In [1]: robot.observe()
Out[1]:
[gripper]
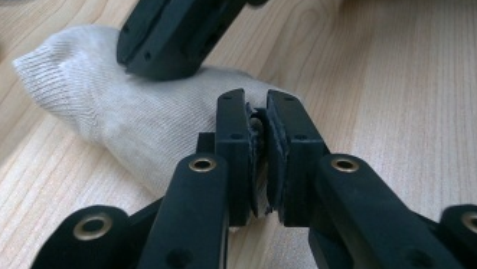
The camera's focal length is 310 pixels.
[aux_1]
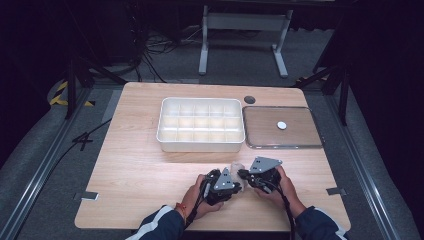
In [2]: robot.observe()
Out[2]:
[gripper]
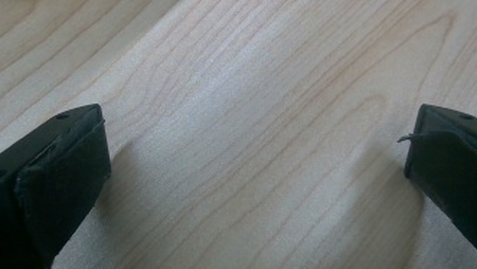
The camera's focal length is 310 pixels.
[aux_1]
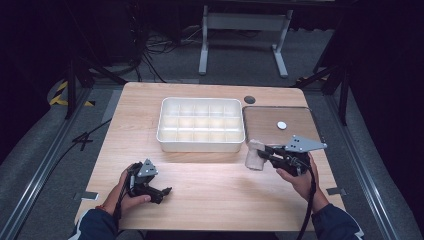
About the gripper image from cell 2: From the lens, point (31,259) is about 5.6cm away.
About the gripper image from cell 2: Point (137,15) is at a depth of 11.8cm.
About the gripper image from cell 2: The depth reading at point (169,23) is 11.6cm.
